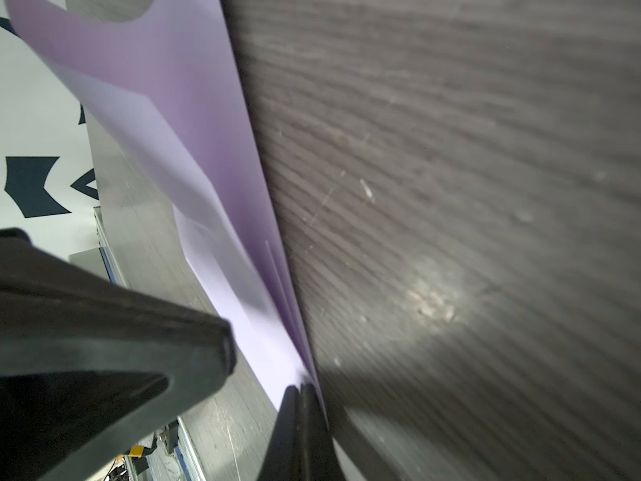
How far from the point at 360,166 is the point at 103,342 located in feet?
0.229

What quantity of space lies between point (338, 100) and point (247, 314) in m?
0.084

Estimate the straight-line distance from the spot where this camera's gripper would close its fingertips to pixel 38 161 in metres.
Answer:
0.559

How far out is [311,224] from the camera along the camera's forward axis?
79mm

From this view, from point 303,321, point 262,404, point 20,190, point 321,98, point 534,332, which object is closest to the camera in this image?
point 534,332

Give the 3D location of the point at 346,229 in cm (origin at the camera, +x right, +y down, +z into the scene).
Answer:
(0.6, -0.3, 7.0)

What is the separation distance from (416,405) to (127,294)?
81 mm

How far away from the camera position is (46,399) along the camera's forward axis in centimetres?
7.7

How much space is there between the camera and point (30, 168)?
39.7 cm

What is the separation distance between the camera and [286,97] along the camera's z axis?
75 mm

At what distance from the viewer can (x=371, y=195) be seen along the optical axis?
63 millimetres

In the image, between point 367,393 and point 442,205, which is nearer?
point 442,205

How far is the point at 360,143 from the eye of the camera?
62 mm

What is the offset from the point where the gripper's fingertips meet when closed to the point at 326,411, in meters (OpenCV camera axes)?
(0.008, 0.003, -0.002)

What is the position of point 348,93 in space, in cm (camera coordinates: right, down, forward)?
(0.6, -3.1, 6.2)

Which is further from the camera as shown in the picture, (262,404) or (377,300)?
(262,404)

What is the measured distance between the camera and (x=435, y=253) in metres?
0.056

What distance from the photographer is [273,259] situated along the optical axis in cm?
9.1

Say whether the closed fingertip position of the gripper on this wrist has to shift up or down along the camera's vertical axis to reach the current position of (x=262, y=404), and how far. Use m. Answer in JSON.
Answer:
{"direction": "down", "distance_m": 0.021}

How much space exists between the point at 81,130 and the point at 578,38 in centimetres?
58.5

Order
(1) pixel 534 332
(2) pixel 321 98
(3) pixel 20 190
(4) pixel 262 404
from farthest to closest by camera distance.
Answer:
(3) pixel 20 190 > (4) pixel 262 404 > (2) pixel 321 98 > (1) pixel 534 332

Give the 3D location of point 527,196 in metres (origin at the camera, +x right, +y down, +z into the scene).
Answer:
(0.032, -0.006, 0.044)

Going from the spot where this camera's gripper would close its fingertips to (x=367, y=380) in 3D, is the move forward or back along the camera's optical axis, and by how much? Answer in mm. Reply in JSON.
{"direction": "back", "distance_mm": 19}

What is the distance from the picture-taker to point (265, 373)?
0.112 meters

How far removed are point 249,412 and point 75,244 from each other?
56.3 cm

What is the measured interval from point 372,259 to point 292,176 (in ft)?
0.110

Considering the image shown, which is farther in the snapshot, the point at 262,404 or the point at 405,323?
the point at 262,404
